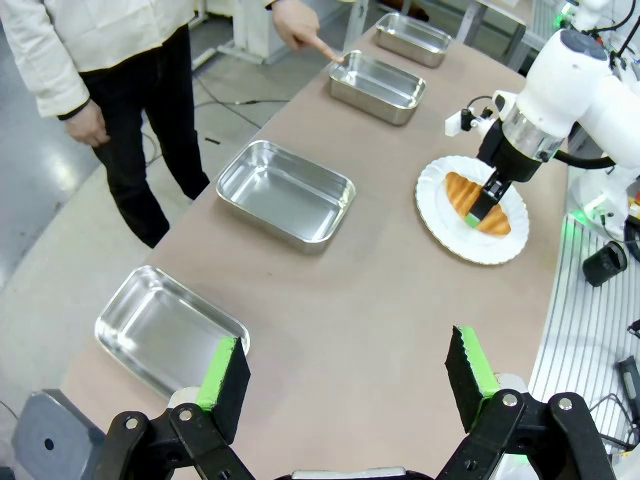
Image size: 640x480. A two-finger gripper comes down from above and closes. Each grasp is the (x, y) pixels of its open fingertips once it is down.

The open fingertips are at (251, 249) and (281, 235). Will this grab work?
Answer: No

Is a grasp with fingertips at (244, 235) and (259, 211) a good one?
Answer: Yes

